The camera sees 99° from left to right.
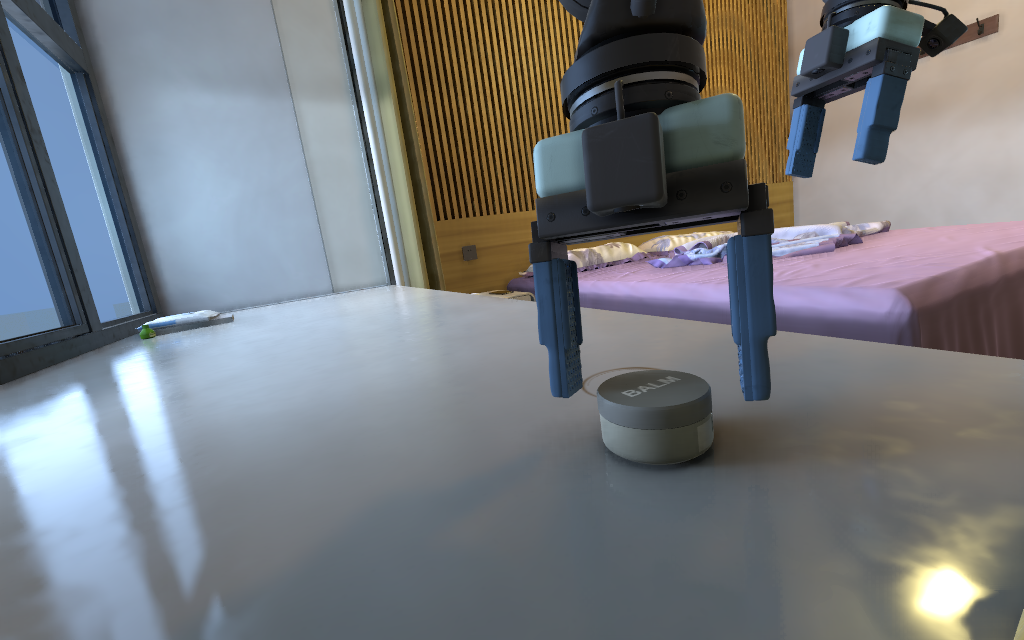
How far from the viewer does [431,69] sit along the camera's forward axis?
2.421 m

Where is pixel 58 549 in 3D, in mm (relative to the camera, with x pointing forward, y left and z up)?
(213, 221, -112)

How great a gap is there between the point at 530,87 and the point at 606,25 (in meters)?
2.841

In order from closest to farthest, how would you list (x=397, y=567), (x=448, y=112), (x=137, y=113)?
(x=397, y=567) < (x=137, y=113) < (x=448, y=112)

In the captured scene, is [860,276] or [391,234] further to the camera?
[391,234]

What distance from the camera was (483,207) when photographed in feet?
8.634

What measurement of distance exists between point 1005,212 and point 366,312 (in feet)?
12.951

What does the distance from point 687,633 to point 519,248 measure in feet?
8.836

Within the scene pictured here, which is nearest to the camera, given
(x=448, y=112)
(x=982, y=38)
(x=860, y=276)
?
(x=860, y=276)

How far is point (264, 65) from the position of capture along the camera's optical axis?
5.695 ft

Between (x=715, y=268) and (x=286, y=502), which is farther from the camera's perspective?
(x=715, y=268)

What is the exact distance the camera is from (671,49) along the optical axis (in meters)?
0.187

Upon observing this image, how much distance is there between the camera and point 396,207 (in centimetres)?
197.4

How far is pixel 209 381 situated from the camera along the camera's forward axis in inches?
21.26

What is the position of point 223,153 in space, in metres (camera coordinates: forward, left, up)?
(1.704, 1.124, 0.649)

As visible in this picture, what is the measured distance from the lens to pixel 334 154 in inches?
73.98

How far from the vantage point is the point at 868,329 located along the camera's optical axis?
3.282 ft

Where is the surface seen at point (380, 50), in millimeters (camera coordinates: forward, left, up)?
(1835, 551, 1130)

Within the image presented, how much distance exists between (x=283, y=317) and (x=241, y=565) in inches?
46.10

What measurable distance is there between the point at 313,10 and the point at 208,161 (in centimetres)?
75.6

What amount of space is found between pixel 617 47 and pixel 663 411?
16.2 cm

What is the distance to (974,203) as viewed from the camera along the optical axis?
2.896 m

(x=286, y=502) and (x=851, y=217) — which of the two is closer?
(x=286, y=502)
